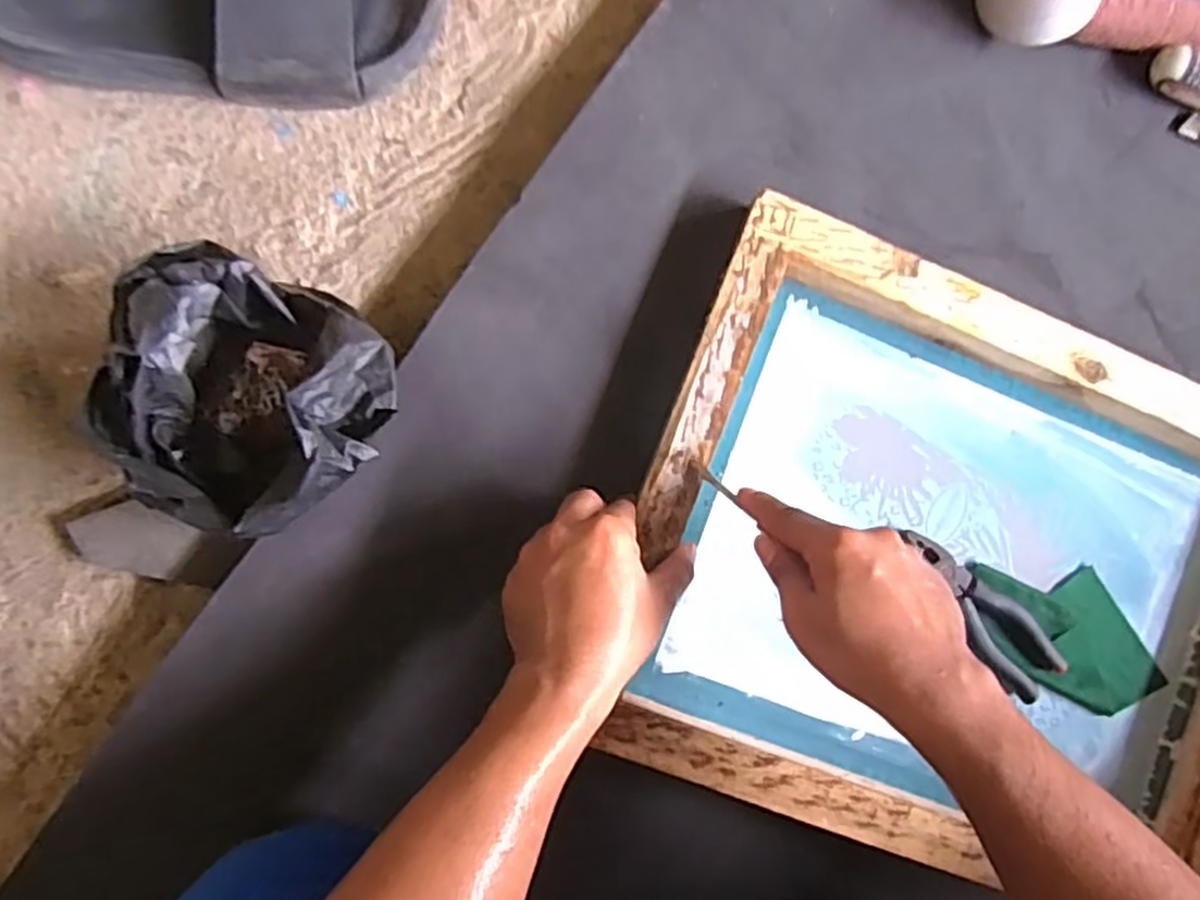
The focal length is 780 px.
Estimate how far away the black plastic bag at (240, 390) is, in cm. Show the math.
Edges: (112, 291), (392, 416)
Actual size ≈ 18.6 cm
Size in pixels = √((392 − 112)² + (416 − 291)²) = 307 px
Depth = focal length × actual size / size in pixels = 780 × 18.6 / 307 = 47.3 cm
